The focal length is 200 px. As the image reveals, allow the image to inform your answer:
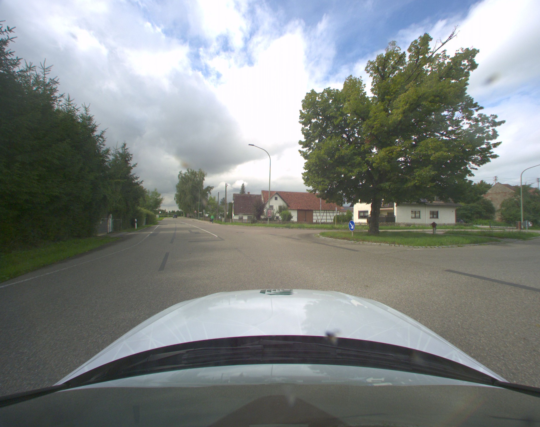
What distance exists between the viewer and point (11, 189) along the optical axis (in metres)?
6.42

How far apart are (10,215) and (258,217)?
28.6 m

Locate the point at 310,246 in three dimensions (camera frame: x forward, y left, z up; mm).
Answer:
(9398, -1715, -1585)

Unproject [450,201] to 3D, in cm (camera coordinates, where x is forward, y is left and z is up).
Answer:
(1275, -1115, 70)

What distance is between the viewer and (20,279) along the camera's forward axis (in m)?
5.01

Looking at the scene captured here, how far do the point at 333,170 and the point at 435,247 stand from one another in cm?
606

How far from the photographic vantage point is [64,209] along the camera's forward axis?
10344 millimetres

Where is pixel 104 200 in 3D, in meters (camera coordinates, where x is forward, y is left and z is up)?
(14.03, 11.77, 0.84)

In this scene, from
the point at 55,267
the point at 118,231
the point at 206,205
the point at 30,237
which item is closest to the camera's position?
the point at 55,267

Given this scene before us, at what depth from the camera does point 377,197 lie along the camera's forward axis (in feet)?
40.0

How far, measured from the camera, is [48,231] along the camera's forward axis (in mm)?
9950

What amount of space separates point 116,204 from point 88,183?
982 cm

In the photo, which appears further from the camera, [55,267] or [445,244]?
[445,244]

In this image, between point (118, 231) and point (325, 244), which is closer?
point (325, 244)

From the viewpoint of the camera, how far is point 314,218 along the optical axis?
52359mm

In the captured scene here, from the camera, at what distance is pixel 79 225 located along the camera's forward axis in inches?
493

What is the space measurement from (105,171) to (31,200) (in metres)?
9.10

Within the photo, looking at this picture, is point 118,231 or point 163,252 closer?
point 163,252

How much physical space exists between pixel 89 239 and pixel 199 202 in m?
61.0

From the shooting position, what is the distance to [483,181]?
50166 millimetres

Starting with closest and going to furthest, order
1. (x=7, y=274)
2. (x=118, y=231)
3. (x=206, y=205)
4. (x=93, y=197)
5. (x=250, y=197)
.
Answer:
1. (x=7, y=274)
2. (x=93, y=197)
3. (x=118, y=231)
4. (x=250, y=197)
5. (x=206, y=205)

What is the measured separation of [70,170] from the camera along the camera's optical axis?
9.50m

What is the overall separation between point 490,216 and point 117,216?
62.4m
